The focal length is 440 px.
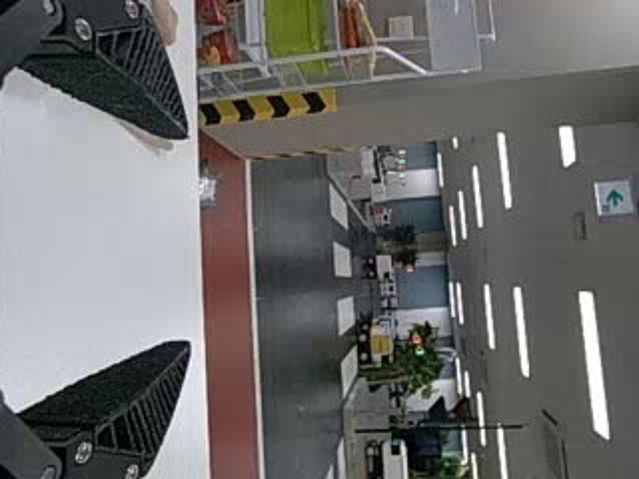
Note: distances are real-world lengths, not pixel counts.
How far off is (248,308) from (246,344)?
0.814ft

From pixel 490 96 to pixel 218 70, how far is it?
4.638ft

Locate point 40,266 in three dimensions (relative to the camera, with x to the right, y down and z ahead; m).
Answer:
(-0.225, 0.022, 0.371)

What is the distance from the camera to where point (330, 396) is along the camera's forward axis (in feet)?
18.463

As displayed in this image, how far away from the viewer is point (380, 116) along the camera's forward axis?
2.444 metres

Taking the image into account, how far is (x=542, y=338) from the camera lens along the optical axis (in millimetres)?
5123

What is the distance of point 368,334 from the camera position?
9.191 meters

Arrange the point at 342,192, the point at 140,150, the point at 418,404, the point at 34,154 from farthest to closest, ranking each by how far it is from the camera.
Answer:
the point at 418,404
the point at 342,192
the point at 140,150
the point at 34,154

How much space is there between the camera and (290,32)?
5.169 feet

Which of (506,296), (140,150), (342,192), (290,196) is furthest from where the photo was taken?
(342,192)

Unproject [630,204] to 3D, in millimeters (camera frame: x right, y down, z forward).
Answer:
(2079, -235, 2712)

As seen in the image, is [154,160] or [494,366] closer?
[154,160]

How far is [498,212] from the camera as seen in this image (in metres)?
6.998

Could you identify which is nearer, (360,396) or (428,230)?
(360,396)

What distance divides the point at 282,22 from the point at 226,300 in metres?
1.720

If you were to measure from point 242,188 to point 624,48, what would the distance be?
244.0cm

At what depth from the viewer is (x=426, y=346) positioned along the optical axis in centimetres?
909.3

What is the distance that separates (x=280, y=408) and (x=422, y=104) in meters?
2.629

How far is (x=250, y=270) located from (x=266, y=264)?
36.6cm

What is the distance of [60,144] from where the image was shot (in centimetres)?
40.1

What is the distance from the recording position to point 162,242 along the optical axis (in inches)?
21.24

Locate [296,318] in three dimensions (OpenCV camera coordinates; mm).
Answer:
(-219, 786, 4365)

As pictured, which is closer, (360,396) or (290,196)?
(290,196)
